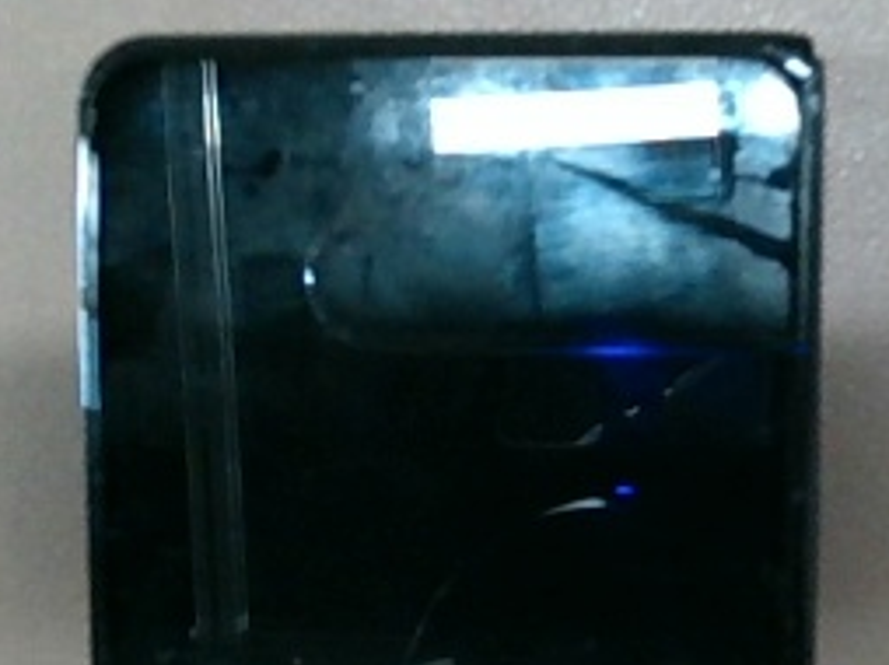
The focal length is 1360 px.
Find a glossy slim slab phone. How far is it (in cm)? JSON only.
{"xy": [449, 334], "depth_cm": 12.5}
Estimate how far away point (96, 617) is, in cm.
12.9
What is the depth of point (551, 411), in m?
0.126
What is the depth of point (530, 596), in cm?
12.7
